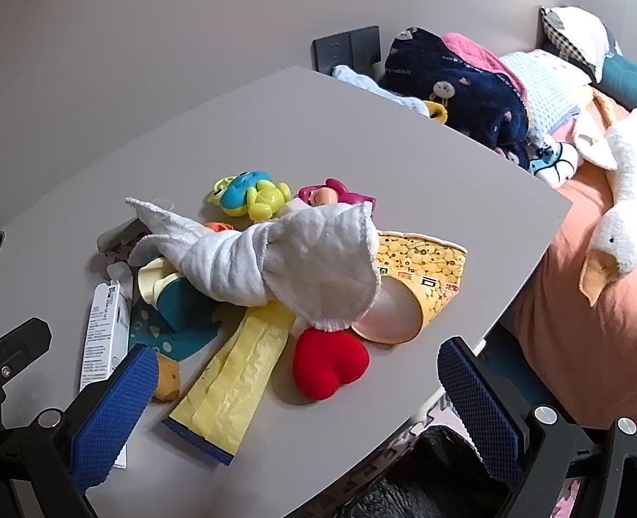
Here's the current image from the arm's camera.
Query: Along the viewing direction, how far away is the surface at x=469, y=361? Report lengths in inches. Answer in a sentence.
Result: The surface at x=469, y=361 has a depth from the camera of 3.6 inches.
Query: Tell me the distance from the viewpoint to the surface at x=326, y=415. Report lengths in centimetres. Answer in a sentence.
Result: The surface at x=326, y=415 lies at roughly 19.9 centimetres from the camera.
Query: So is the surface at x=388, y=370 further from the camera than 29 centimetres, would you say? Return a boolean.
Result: False
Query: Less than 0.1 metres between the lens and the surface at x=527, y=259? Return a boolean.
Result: False
